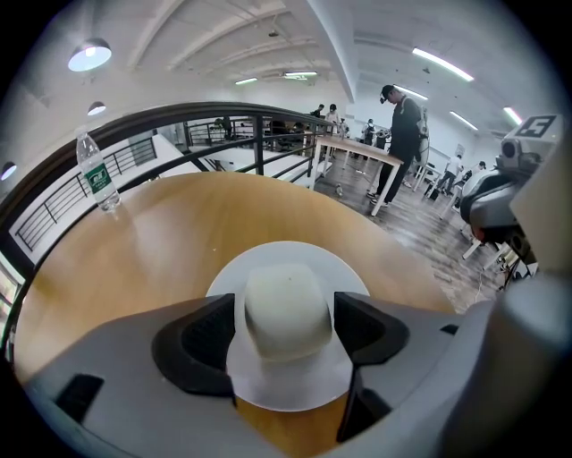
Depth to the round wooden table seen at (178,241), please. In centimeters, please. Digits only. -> 15.2
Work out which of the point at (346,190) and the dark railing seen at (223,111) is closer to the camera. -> dark railing seen at (223,111)
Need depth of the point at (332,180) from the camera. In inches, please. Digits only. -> 100.2
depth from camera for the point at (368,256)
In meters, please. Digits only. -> 0.157
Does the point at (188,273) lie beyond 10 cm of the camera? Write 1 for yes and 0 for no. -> 1
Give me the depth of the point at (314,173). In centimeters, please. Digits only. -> 180.0
